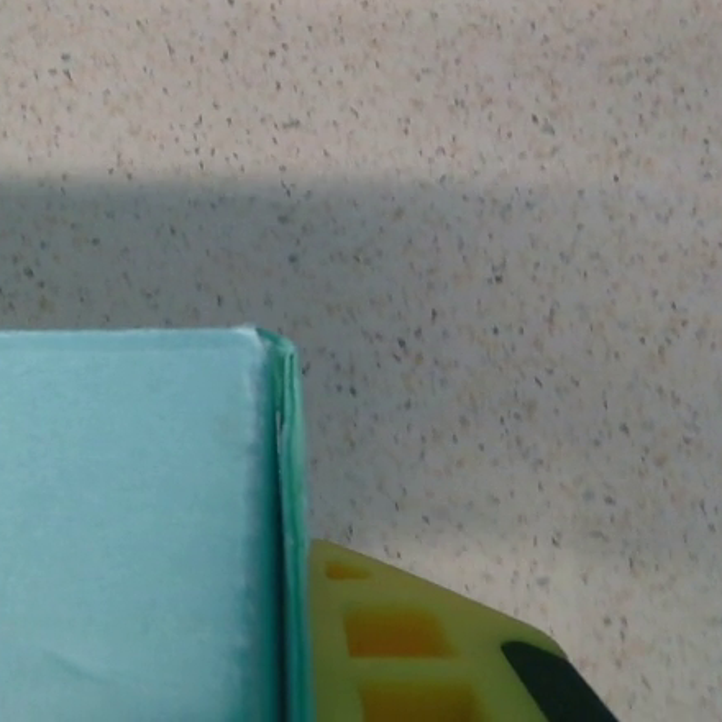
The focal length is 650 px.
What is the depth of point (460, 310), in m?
0.229
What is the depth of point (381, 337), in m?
0.228
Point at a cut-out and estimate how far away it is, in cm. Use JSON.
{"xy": [404, 632], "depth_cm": 7.1}
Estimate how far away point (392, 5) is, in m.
0.280
